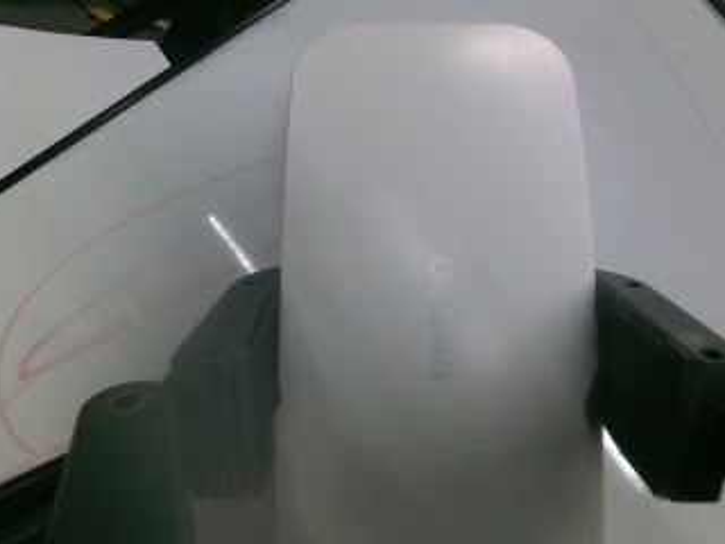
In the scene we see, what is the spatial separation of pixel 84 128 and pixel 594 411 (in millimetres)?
139

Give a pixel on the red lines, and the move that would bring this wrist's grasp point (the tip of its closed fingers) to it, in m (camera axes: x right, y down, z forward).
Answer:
(80, 307), offset (-0.086, 0.003, 0.017)

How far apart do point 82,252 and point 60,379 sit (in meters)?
0.032

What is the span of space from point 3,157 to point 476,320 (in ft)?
0.916

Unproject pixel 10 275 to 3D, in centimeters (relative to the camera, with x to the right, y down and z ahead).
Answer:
(-9.1, 0.1, 13.1)

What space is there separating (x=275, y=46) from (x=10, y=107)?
22.9 cm

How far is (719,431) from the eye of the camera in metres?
0.065

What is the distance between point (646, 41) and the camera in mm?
131

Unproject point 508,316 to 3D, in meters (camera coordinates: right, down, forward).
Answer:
(0.026, 0.008, 0.088)

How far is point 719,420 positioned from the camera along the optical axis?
6.5cm

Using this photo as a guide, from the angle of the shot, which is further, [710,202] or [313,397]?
[710,202]

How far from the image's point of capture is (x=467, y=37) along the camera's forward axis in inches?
3.99

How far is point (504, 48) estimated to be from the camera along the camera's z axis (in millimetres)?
100

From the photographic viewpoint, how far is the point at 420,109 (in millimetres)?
97

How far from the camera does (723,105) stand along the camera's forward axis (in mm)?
127

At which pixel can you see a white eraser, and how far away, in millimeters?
(436, 295), 89 millimeters

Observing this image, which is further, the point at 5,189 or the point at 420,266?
the point at 5,189

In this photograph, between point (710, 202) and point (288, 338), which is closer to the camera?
point (288, 338)

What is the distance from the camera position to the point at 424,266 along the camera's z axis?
9.0 centimetres
